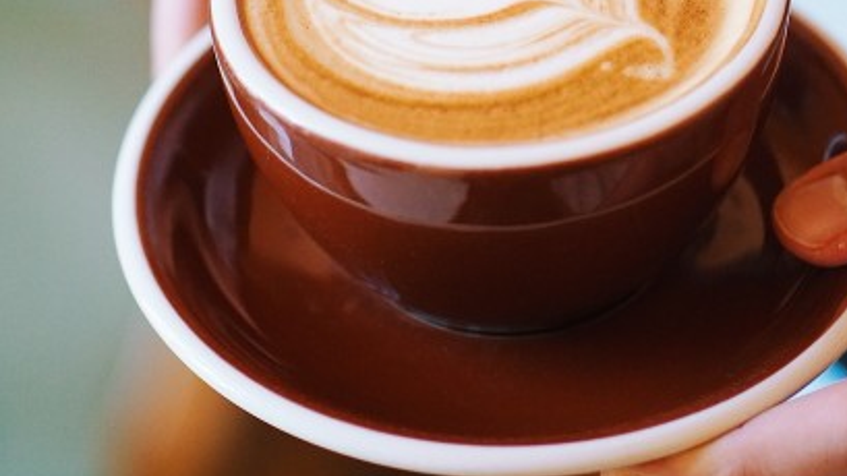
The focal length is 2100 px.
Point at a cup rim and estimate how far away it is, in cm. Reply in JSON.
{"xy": [516, 150], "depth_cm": 33.8}
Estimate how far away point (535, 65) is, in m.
0.36
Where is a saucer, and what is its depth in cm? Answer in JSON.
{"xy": [469, 379], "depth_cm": 36.7}
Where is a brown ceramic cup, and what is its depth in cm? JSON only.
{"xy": [514, 187], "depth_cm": 33.8}
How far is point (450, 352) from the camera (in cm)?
37.4
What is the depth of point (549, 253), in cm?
35.1
